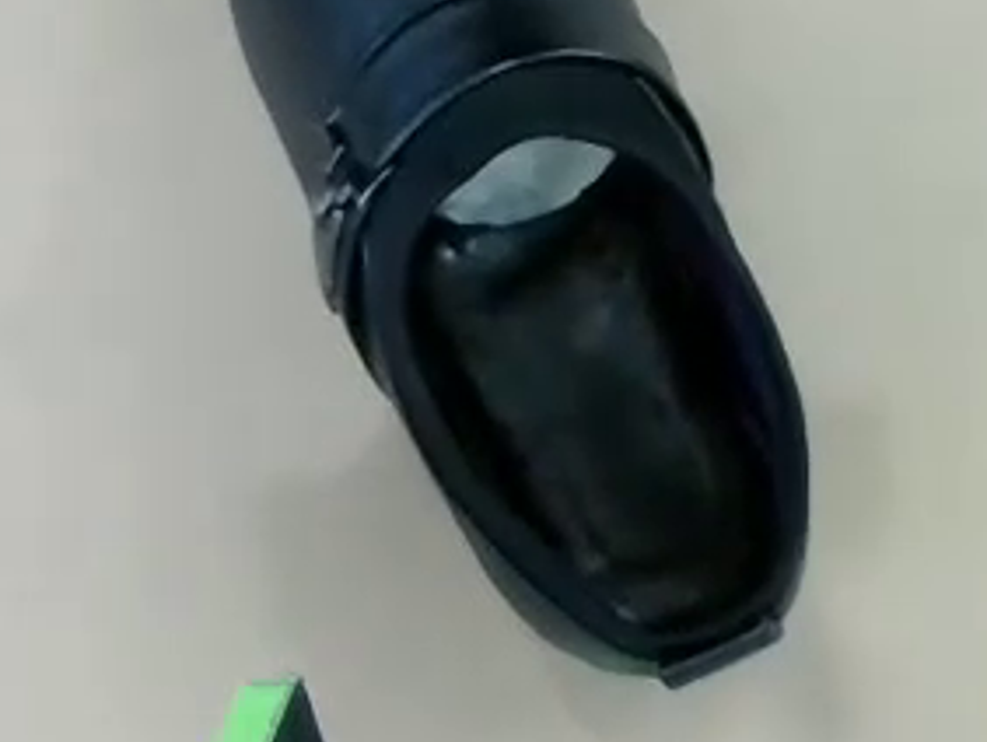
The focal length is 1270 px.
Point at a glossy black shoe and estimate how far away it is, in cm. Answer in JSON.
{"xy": [530, 267], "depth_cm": 27.3}
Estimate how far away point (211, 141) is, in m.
0.305
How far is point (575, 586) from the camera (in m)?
0.241
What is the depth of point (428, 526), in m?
0.319
